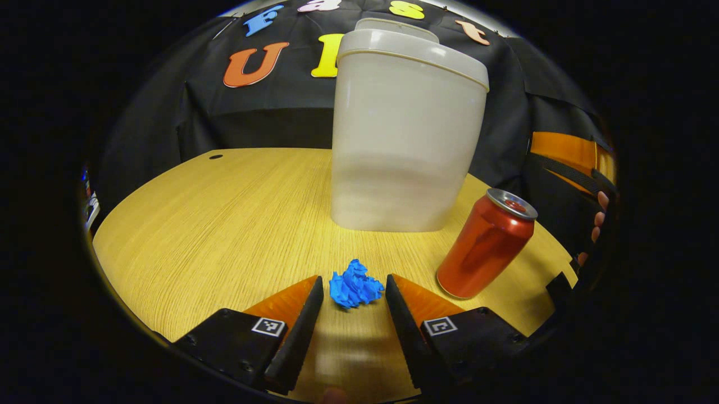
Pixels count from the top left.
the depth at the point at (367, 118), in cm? 16.1 centimeters
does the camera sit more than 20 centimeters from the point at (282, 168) Yep
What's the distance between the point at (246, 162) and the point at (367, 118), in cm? 47.5 centimeters
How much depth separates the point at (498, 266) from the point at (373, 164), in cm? 7.7 centimeters
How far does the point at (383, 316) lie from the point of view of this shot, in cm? 13.1 centimeters
